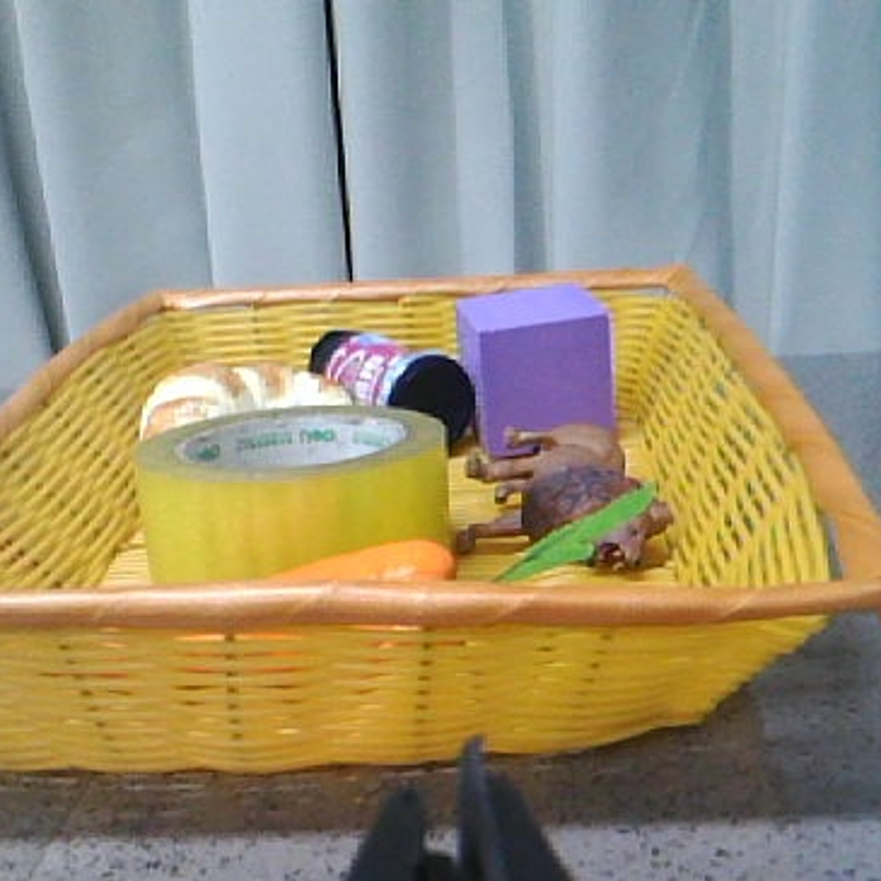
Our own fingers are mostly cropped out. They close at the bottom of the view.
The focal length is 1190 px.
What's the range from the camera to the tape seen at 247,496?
Roughly 0.372m from the viewpoint.
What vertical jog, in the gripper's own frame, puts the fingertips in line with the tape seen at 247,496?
Move the gripper 0.043m down.
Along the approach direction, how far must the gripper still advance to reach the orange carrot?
Approximately 0.204m.
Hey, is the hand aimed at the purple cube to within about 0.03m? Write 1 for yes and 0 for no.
0
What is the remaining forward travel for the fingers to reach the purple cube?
0.421m more.
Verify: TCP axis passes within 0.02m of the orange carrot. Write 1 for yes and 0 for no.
0
